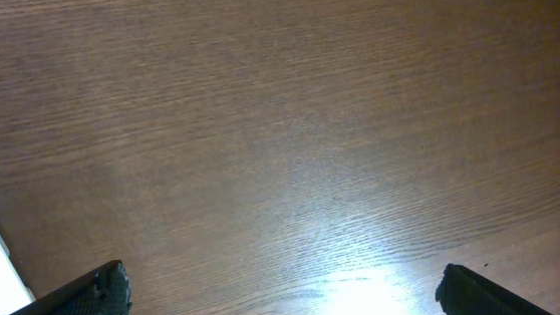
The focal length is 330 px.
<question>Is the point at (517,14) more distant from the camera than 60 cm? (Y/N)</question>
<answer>N.</answer>
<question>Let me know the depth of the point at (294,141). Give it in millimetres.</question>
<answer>270</answer>
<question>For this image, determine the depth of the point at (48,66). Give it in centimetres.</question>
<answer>21.9</answer>
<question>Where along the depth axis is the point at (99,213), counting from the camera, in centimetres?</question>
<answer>24.3</answer>
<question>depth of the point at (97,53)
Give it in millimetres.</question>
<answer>225</answer>
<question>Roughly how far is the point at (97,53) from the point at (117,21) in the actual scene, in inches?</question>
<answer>1.0</answer>
